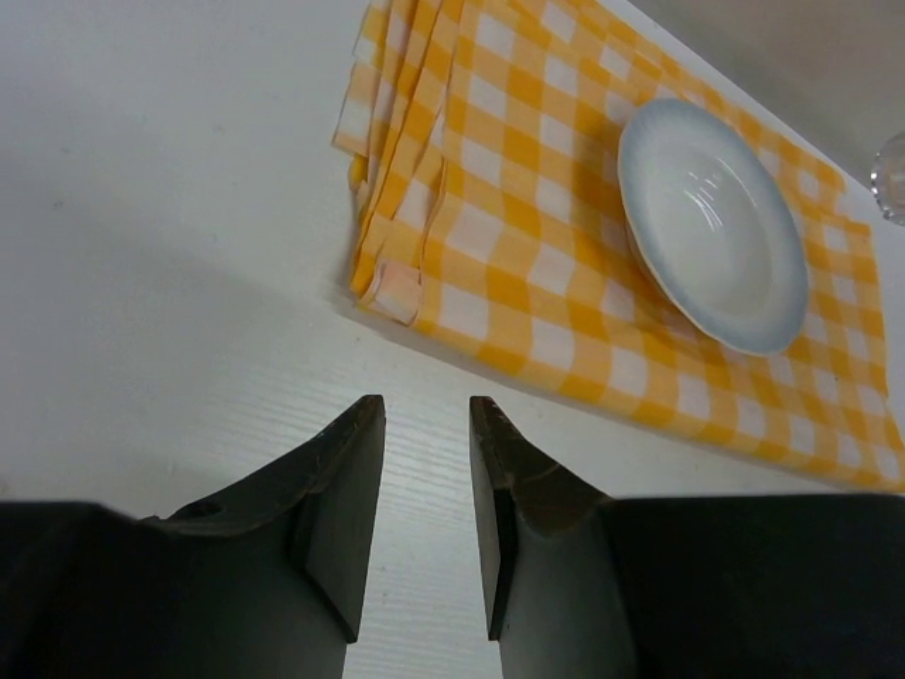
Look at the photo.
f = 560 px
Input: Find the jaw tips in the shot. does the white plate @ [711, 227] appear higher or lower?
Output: The white plate @ [711, 227] is higher in the shot.
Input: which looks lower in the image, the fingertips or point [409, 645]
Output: In the image, point [409, 645] appears lower than the fingertips.
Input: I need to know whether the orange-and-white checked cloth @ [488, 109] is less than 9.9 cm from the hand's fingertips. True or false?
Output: False
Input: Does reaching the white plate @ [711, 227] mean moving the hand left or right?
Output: The white plate @ [711, 227]? right.
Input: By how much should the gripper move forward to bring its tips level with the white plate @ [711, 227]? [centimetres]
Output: 23.1 cm from the fingertips.
